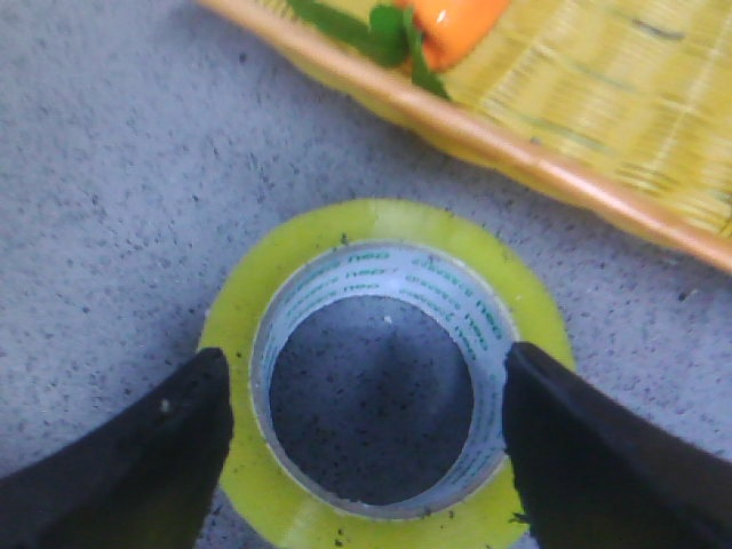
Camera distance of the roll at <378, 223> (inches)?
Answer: Roughly 6.8 inches.
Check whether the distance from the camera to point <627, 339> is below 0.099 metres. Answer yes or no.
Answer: No.
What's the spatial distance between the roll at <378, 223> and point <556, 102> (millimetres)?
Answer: Roughly 137 millimetres.
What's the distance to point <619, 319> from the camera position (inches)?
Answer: Roughly 9.0 inches.
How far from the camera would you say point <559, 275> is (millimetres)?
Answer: Roughly 233 millimetres.
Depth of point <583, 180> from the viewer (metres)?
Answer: Roughly 0.174 metres.
